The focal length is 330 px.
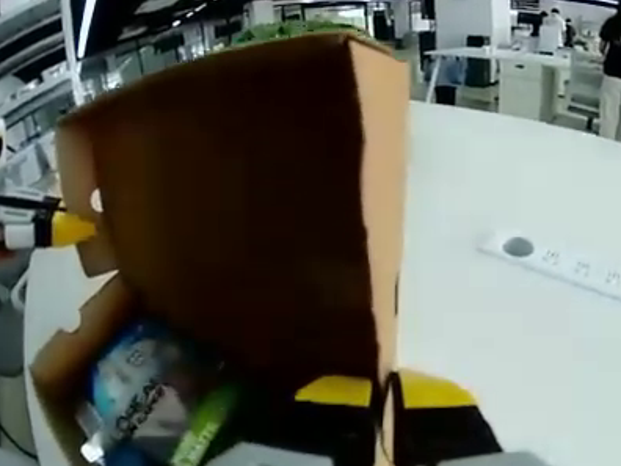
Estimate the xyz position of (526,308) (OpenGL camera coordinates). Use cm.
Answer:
(20.9, -8.0, -27.2)

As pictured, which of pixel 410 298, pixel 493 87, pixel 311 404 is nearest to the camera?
pixel 311 404

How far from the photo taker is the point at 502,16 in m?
3.713

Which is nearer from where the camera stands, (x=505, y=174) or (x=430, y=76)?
(x=505, y=174)

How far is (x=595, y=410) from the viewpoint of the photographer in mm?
162

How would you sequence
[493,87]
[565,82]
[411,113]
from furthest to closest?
[493,87] → [565,82] → [411,113]

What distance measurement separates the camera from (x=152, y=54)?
16.302 feet

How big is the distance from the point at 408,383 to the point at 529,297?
0.267 meters

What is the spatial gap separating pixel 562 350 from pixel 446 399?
23.6 centimetres

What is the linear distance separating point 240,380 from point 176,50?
6.523 metres

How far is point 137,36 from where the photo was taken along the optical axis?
469.2cm

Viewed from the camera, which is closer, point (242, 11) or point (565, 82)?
point (565, 82)

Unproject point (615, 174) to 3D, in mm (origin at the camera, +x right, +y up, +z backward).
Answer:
(577, 107, -426)

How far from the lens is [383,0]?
16.225 ft

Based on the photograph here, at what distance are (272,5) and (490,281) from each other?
22.263 feet

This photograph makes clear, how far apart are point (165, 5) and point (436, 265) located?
21.181 feet

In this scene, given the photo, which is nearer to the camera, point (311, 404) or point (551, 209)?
point (311, 404)

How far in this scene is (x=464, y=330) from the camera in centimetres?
27.5

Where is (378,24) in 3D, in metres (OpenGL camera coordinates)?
(1.078, 3.841, -5.118)

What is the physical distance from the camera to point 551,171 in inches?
18.79

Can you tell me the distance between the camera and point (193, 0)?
4.831 metres

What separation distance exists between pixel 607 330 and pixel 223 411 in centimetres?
33.9

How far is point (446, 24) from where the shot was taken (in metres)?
4.147
